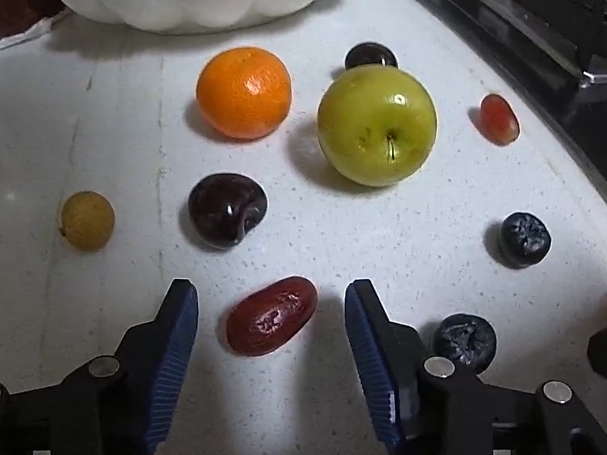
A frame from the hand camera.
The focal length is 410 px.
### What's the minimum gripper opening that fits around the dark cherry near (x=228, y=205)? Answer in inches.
~1.1 in.

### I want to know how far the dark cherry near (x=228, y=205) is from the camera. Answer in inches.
~5.7 in.

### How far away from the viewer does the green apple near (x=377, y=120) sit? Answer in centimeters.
~14.5 cm.

